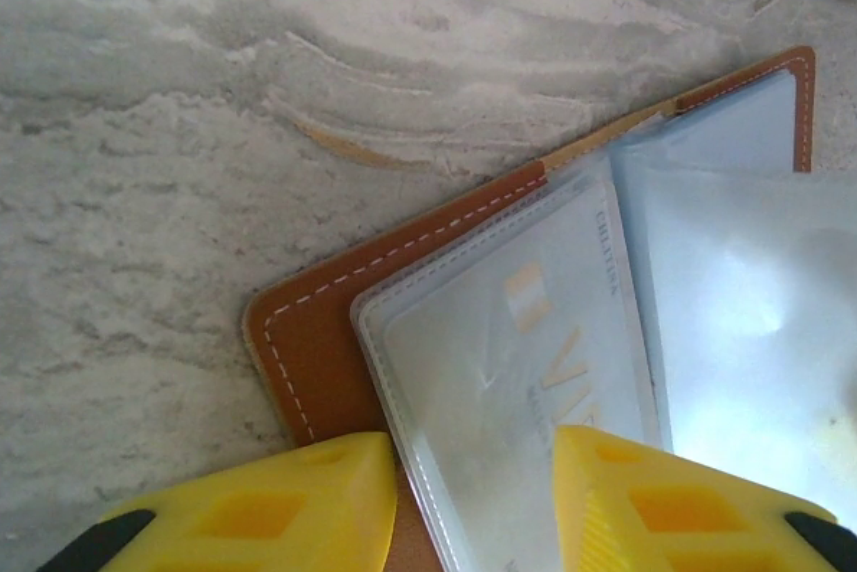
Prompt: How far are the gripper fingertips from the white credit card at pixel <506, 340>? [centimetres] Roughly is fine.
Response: Something like 2cm.

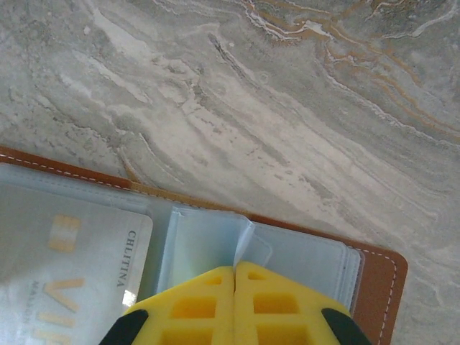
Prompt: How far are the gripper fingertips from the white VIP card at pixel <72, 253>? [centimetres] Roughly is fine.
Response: Something like 5cm.

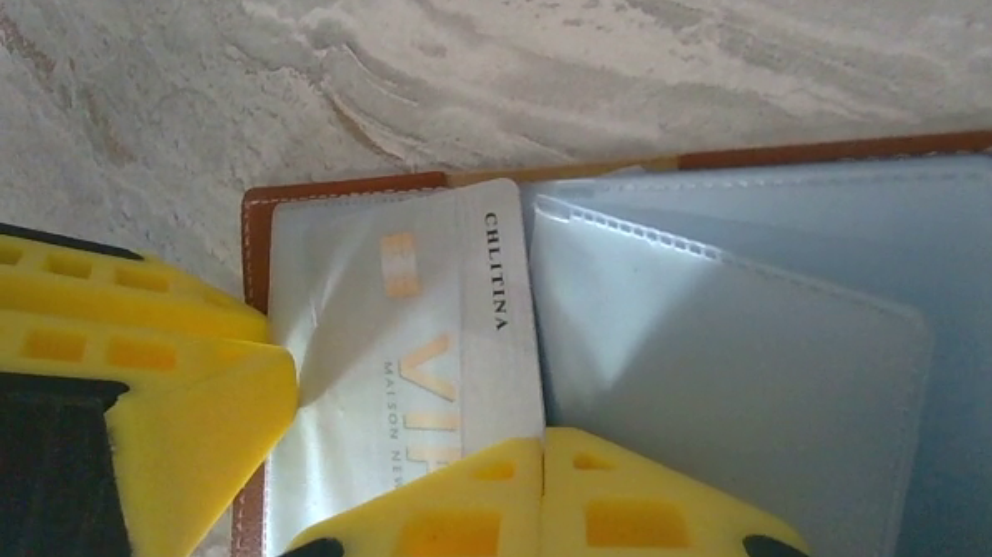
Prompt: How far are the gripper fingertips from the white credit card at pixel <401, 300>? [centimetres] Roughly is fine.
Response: Something like 4cm.

